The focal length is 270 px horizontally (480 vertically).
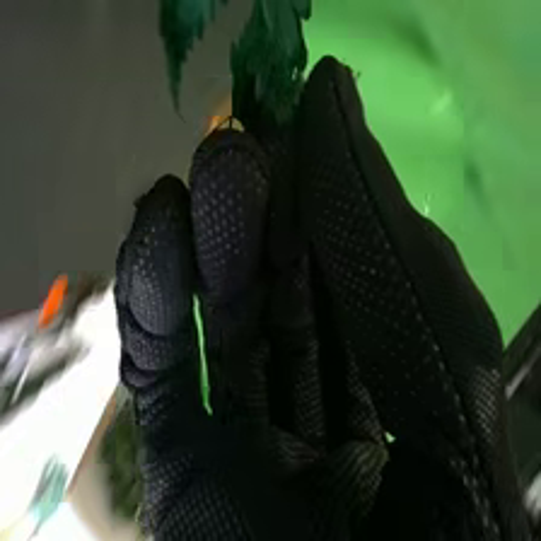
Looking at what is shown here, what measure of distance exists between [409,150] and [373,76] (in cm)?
24.1

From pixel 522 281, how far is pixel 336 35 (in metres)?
1.010

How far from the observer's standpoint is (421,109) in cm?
115.6

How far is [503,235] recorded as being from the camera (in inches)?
46.25

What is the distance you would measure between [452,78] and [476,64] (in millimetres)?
99

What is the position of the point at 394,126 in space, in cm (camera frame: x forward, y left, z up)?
(117.0, -52.4, 34.4)

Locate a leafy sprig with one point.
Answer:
(271,59)

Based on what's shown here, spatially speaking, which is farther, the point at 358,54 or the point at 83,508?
the point at 83,508

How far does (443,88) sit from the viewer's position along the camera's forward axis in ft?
3.764

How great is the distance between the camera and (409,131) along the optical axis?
3.829 ft

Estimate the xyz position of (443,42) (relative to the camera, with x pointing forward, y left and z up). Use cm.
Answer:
(113.7, -71.5, 53.6)

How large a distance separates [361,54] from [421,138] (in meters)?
0.331

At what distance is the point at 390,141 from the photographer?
117.2cm

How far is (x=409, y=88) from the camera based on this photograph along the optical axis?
3.781 ft

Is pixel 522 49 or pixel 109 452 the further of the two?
pixel 109 452

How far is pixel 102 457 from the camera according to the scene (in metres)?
2.509

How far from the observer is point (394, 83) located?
1154 millimetres

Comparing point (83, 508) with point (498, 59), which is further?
point (83, 508)
